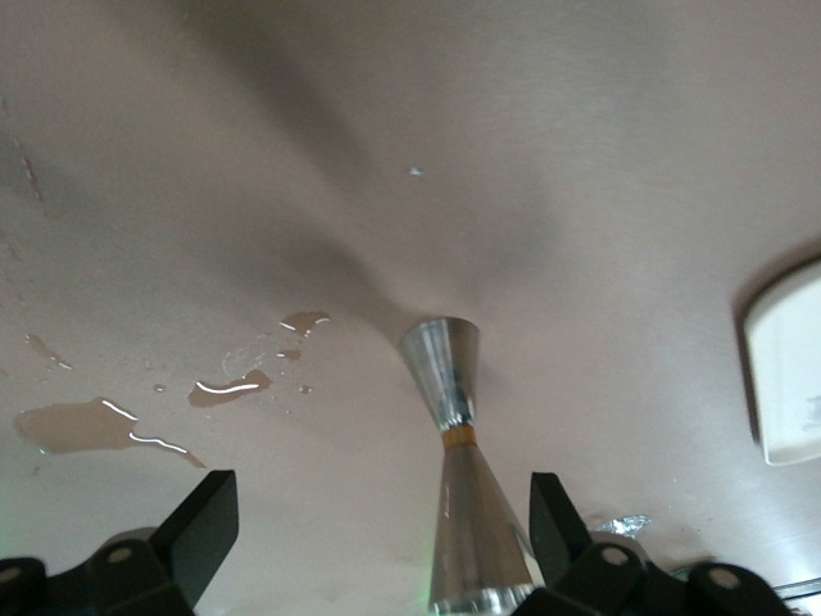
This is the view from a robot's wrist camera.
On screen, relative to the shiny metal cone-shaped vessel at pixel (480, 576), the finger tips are higher.
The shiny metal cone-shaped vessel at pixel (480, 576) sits 0.040 meters from the gripper's fingertips.
